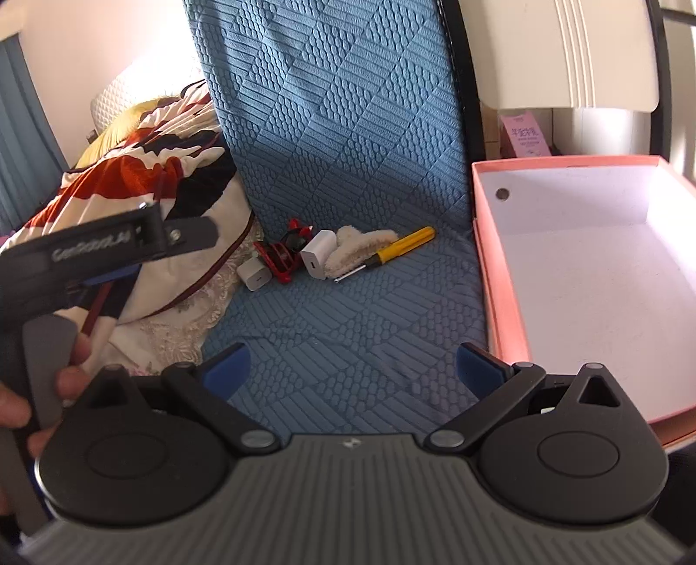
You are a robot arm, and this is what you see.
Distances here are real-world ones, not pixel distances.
How distant is the point at (141, 343) from the point at (531, 308)?
Answer: 46.7 centimetres
In terms of distance to the camera, which is greater: the point at (215, 81) or the point at (349, 14)?
Answer: The point at (215, 81)
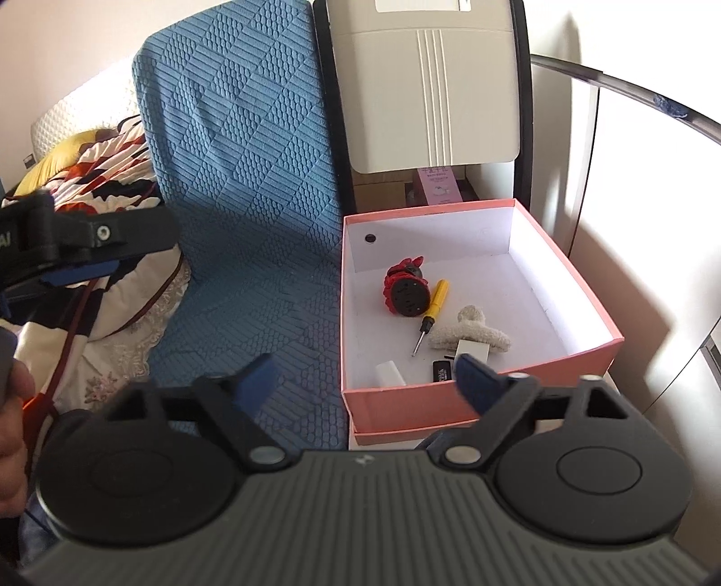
How distant is the point at (205, 93) from the point at (135, 271)?
Answer: 34.2 centimetres
In terms of distance to the camera, which is greater: the point at (357, 35) or the point at (190, 266)?
Answer: The point at (190, 266)
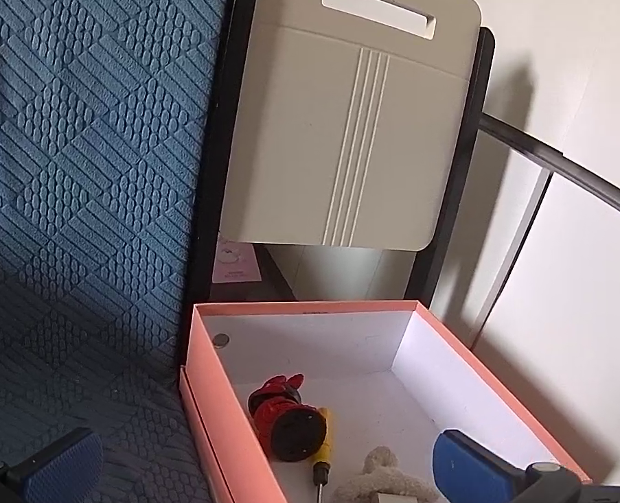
How distant is the point at (103, 430) from the point at (400, 233)?
Answer: 43.2 centimetres
In terms of distance to the camera, which is greater: the point at (103, 430) or the point at (400, 233)?
Answer: The point at (400, 233)
